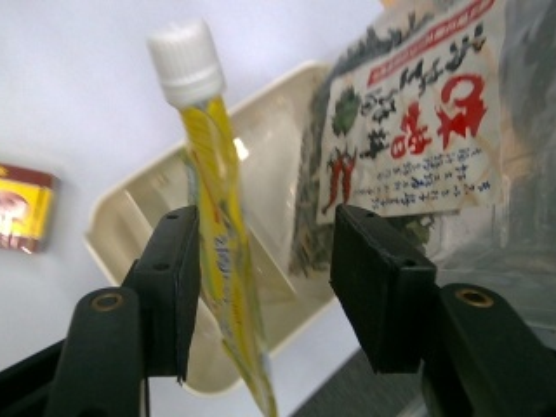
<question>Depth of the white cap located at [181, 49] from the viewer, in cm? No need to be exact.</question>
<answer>About 11 cm</answer>
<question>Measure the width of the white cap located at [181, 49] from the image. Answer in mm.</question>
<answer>About 20 mm</answer>
